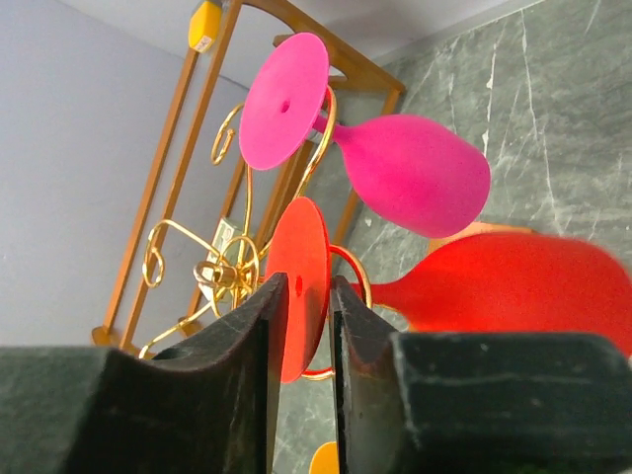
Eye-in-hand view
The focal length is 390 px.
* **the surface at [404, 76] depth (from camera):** 61 cm
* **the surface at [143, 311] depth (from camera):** 73 cm
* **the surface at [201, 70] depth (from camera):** 47 cm
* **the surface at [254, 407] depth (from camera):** 9 cm
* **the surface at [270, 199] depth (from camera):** 53 cm
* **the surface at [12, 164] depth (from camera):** 59 cm
